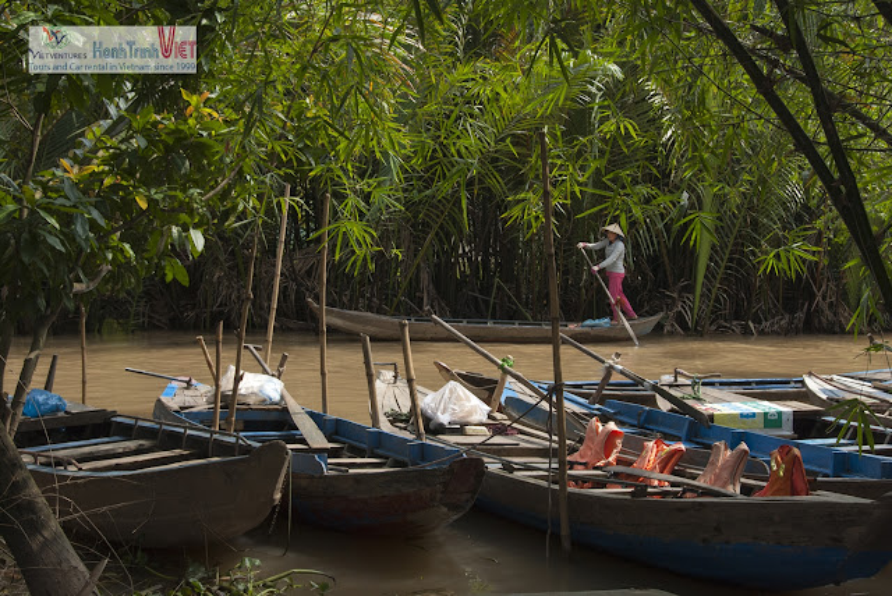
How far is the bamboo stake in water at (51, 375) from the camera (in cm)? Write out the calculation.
Edge pixels: (57, 354), (47, 391)
True size: about 24.4 cm
Size in the image = sqrt((57 - 47)^2 + (391 - 354)^2) = 38 px
Focal length: about 950 px
Distance = focal length * true size / size in the image = 950 * 24.4 / 38 = 610.0 cm
